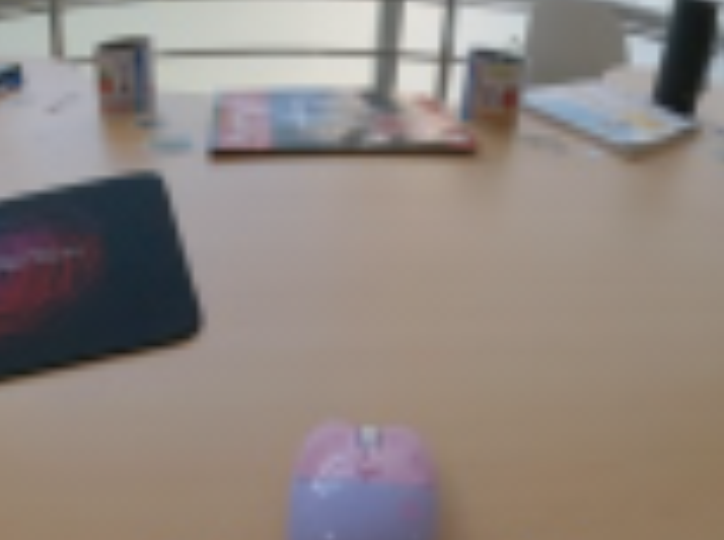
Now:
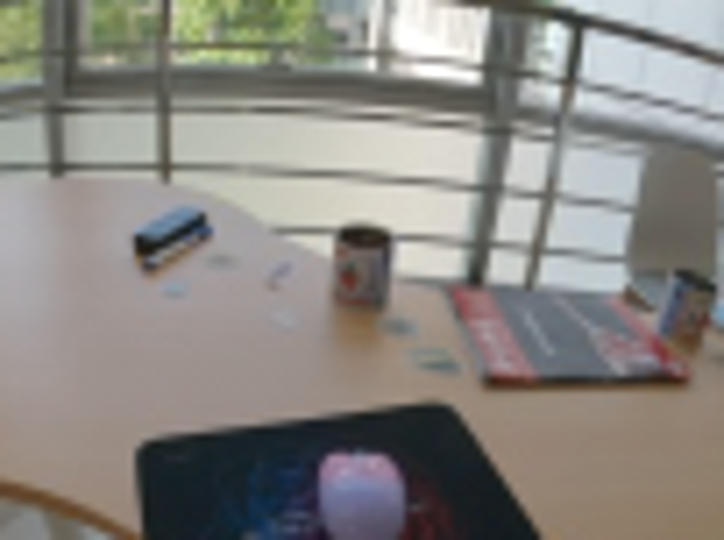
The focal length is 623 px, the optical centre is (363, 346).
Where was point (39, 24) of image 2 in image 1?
out of view
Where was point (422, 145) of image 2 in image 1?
[312, 17]
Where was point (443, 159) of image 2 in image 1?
[336, 29]
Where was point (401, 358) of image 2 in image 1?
[143, 146]
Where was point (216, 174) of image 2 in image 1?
hidden
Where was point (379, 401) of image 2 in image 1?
[92, 178]
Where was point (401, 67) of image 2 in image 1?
out of view
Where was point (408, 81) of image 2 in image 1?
out of view
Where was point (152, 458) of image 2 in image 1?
out of view
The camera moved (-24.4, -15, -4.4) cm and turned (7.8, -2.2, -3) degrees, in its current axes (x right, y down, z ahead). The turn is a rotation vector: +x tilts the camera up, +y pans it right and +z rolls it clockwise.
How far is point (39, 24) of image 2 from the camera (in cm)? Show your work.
In image 1: out of view, so can't triangulate
Depth ≈ 171.8 cm
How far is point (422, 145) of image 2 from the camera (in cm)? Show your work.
In image 1: (312, 17)
Lens distortion: too large to triangulate
Depth ≈ 200.9 cm
